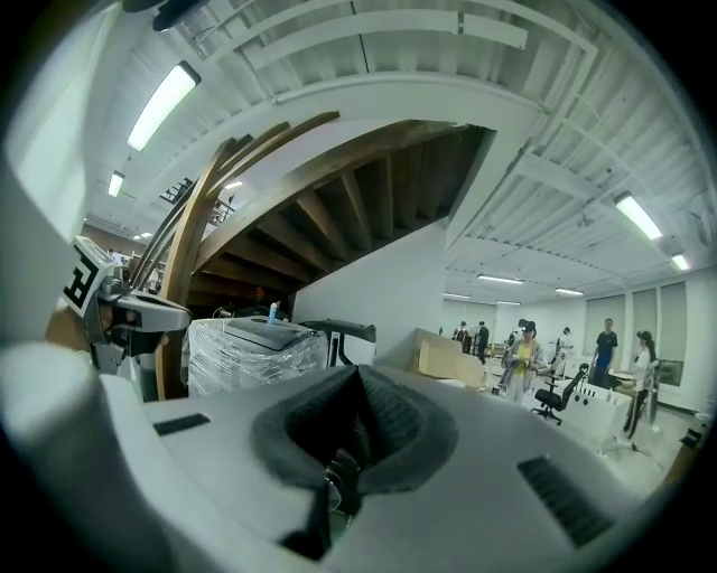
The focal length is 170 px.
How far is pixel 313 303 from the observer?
78.56 inches

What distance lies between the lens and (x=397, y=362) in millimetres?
1763

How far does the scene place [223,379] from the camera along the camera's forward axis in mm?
529

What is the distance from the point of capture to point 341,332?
136.2 cm

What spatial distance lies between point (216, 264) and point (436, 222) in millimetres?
2232

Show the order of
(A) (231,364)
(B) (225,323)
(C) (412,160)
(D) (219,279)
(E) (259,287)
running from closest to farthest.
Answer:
1. (A) (231,364)
2. (B) (225,323)
3. (C) (412,160)
4. (D) (219,279)
5. (E) (259,287)

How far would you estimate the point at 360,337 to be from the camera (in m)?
1.36

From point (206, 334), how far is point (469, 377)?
5.384 ft

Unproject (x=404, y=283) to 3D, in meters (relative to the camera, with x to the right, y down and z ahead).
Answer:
(0.524, -0.005, 1.852)

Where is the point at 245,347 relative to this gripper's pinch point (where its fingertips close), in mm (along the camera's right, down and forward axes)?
(-435, 197, 464)

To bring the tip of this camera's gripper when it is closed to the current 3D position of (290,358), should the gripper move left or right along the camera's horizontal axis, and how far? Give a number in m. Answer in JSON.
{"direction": "left", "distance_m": 0.254}

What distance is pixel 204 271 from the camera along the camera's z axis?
897 millimetres

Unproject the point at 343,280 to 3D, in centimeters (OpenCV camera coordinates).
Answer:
(-17.3, -4.4, 195.7)

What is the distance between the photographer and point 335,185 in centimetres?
89.1

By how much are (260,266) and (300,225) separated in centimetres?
62.9

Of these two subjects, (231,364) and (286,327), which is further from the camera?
(286,327)

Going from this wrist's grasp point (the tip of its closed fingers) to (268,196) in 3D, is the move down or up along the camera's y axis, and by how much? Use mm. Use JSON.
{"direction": "up", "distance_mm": 531}

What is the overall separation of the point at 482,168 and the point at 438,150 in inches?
14.10

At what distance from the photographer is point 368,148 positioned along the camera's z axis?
2.365ft

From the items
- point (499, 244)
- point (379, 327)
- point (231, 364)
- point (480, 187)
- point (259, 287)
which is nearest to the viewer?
point (231, 364)

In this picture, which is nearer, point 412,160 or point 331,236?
point 412,160

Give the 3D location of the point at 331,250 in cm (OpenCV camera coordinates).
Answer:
(-26.2, -32.8, 159.6)

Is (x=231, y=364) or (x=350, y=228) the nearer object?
(x=231, y=364)

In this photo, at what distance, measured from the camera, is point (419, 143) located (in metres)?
0.79

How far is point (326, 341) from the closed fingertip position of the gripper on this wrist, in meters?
0.88

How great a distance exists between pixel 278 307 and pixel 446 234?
90.56 inches

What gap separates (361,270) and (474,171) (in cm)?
145.6
